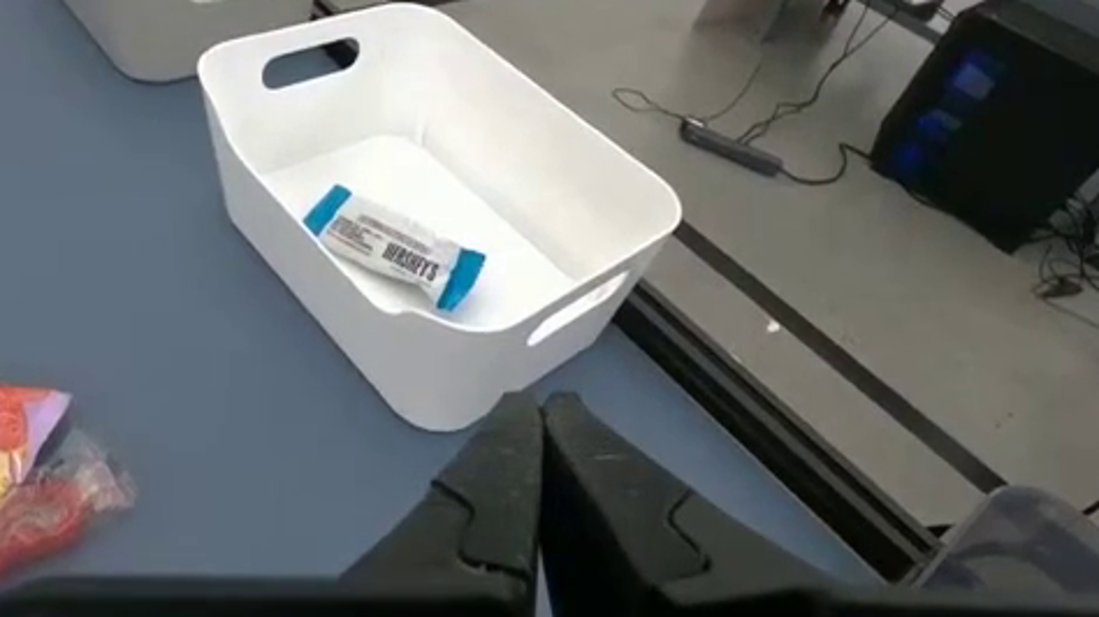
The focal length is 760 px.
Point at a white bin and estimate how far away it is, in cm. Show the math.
Position in the image: (617, 182)
Endpoints: (290, 291), (531, 81)
Span in the image = sqrt((531 - 290)^2 + (291 - 81)^2) = 320 px
Real span ≈ 15.2 cm
Distance = focal length * real span / span in the image = 760 * 15.2 / 320 = 36.1 cm
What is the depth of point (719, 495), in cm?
32.4
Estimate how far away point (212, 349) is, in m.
0.323
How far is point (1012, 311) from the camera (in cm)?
183.4
